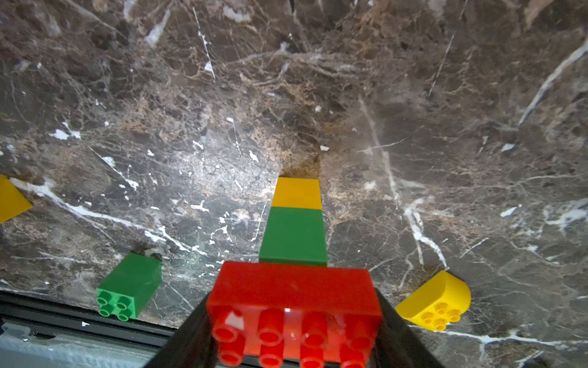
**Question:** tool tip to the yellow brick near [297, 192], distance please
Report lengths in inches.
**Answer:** 2.5

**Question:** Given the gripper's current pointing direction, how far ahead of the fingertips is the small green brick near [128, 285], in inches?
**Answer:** 2.4

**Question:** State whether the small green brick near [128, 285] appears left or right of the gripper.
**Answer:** left

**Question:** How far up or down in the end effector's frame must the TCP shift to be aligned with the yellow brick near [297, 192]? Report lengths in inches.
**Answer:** 0.8 up

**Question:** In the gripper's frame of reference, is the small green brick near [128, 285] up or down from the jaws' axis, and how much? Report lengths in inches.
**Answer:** 2.7 down

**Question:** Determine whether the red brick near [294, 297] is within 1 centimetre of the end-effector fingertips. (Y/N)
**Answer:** N

